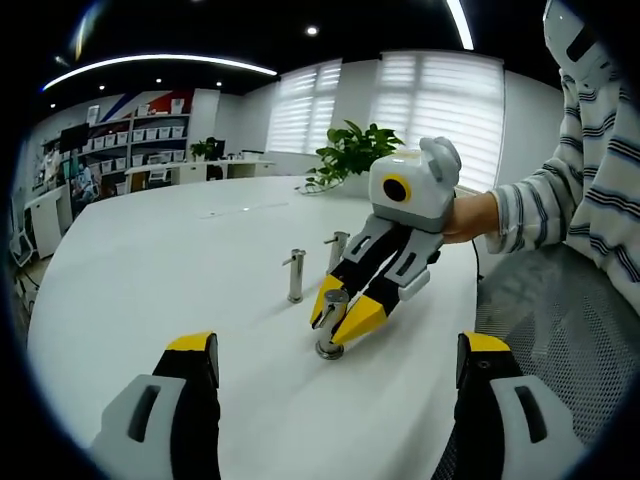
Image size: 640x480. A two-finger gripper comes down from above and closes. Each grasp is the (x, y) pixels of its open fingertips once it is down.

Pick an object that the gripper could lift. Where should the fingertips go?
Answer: [[283, 271], [308, 282]]

